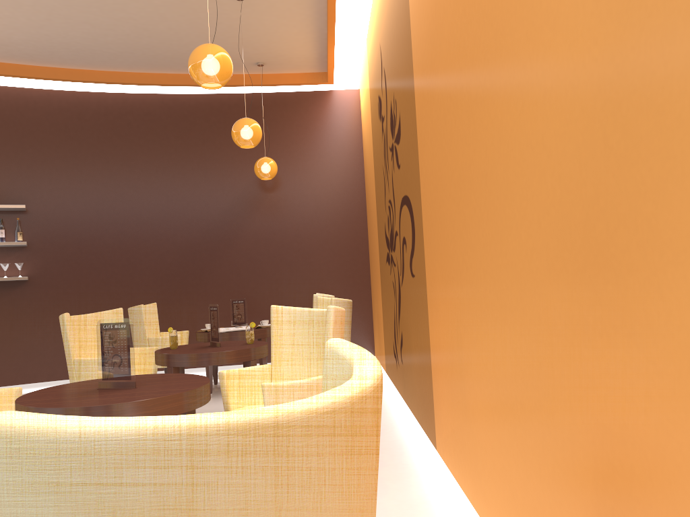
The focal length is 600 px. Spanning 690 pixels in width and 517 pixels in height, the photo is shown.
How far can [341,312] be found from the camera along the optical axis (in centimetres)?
301

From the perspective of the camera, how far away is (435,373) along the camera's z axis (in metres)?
3.43

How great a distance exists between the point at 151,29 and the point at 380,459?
5214 mm

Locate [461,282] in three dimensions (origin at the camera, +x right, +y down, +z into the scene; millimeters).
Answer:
(515, 105, 2632)

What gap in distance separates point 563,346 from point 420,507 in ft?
5.73

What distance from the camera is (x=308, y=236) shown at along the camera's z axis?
8183 millimetres

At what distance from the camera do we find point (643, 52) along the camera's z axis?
3.53ft

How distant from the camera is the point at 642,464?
1.16 meters

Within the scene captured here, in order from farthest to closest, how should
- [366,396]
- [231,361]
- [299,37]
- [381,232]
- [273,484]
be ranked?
[299,37]
[381,232]
[231,361]
[366,396]
[273,484]

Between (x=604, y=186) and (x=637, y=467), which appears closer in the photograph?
(x=637, y=467)

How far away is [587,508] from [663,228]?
29.6 inches

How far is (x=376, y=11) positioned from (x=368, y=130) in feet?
5.75

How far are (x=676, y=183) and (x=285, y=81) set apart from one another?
7.57m

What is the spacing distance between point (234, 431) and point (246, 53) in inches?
287

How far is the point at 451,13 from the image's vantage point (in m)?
2.56

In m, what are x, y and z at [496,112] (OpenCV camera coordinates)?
(0.50, -0.49, 1.98)

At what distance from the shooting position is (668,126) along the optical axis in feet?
3.32

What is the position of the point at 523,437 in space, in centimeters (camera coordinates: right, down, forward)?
(56, 57, 188)

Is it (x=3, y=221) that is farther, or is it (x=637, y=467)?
(x=3, y=221)

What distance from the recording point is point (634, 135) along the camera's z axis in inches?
44.2

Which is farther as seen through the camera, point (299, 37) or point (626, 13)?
point (299, 37)

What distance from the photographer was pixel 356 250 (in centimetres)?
820

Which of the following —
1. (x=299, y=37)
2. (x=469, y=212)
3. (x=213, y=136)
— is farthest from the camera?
(x=213, y=136)
